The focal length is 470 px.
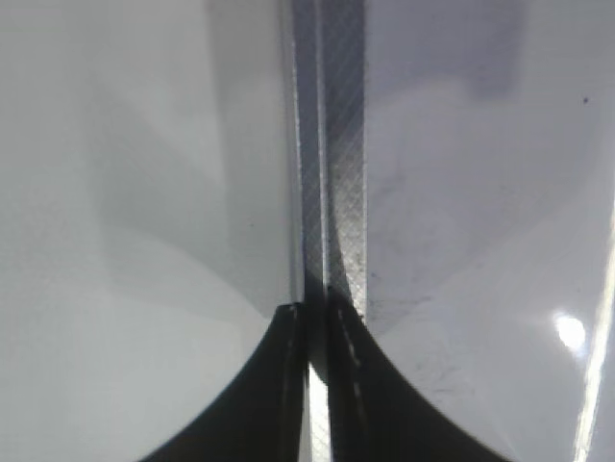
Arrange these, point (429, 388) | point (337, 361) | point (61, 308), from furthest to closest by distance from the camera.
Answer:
1. point (429, 388)
2. point (61, 308)
3. point (337, 361)

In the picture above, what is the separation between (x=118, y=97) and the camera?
0.340 feet

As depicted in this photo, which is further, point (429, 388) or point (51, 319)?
point (429, 388)

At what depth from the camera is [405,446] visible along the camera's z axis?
0.209ft

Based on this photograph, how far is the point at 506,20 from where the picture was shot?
0.109m

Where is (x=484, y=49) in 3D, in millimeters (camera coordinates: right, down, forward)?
(41, -38, 111)

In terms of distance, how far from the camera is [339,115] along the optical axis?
0.109 meters

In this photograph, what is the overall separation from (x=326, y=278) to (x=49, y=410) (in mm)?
81

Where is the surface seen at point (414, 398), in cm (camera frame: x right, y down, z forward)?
(1.7, 3.0, 7.8)

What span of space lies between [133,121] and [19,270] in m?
0.045

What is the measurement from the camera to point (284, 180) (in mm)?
116

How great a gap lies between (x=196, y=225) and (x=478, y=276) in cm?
7.7

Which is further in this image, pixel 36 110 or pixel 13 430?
pixel 13 430

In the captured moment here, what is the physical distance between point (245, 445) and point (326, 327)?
0.054 metres

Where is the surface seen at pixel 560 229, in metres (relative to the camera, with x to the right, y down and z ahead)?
(0.069, 0.004, 0.131)

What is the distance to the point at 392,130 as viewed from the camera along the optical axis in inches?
4.46

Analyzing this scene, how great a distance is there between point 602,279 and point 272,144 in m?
0.103

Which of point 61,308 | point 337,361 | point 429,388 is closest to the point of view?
point 337,361

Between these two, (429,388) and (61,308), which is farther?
(429,388)

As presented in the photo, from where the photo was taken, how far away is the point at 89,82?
0.102 metres

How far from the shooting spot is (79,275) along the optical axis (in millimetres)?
115

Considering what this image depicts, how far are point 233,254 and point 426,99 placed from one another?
0.060m

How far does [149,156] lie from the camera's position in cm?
10.9
